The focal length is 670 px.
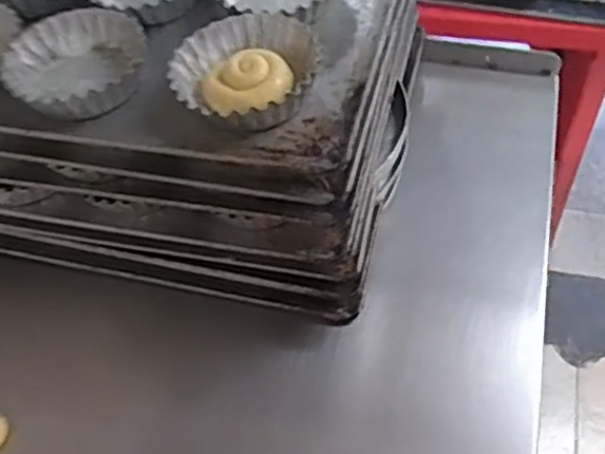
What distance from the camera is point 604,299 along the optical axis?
1478 millimetres

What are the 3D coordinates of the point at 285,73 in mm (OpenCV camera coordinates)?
(-11, -104, 455)

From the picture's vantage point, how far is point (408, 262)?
1.985ft

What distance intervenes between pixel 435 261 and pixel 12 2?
0.407 meters

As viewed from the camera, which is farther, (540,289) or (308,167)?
(540,289)

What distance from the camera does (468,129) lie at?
0.701 meters

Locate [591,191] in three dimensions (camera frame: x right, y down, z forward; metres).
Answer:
(0.734, -0.090, 1.695)

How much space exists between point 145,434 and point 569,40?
84.9 cm

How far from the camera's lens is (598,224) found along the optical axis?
162.3 cm

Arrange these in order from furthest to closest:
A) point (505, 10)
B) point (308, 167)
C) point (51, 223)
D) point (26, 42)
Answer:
point (505, 10)
point (51, 223)
point (26, 42)
point (308, 167)

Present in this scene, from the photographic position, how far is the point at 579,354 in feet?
4.544

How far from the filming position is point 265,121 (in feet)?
1.399

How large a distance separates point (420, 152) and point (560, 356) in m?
0.882

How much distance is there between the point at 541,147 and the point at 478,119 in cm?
7.1

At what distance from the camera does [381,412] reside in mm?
587

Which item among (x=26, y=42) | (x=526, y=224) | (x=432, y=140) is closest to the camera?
(x=26, y=42)

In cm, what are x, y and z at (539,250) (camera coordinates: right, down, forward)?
(21.1, 2.1, 59.7)

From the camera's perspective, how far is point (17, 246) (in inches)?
24.05

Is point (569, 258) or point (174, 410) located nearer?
point (174, 410)

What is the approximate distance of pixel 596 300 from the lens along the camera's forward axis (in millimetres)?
1478

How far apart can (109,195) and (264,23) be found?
0.558 ft

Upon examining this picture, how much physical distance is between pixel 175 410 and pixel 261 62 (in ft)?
1.082

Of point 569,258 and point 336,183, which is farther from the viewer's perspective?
point 569,258
